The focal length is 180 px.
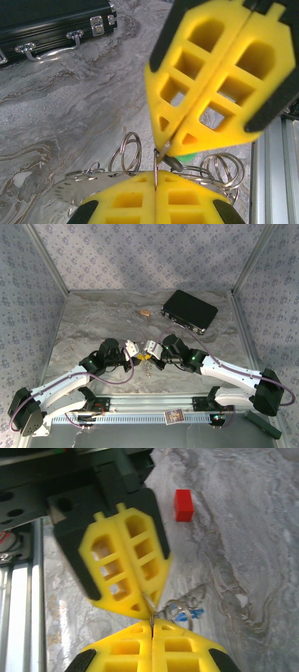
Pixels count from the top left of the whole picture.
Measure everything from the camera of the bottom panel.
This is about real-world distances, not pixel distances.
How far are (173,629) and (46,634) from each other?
238 mm

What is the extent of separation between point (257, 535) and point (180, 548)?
6.25 inches

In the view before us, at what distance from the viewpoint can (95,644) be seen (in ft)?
0.22

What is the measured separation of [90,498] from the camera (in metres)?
0.08

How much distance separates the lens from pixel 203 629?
0.26 m

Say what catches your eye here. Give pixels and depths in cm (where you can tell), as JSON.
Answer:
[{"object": "blue key", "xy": [192, 613]}, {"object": "red block", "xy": [184, 505], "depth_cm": 34.1}]

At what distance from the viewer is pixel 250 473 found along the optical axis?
1.471ft

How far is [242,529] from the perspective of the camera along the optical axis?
0.36 metres

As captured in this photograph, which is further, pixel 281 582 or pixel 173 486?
pixel 173 486

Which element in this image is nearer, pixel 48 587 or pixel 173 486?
pixel 48 587

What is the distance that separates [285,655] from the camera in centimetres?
24.8

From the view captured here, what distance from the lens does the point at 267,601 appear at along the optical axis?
285 mm

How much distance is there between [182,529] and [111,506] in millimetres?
284

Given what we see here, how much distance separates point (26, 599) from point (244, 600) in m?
0.33

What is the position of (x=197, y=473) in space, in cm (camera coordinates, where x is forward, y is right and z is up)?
(43.8, 11.5, 20.9)

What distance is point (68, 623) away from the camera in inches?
10.06

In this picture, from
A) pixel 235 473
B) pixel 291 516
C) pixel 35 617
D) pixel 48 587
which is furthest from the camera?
pixel 235 473

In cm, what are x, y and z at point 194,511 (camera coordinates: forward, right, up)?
(37.4, 9.1, 10.0)
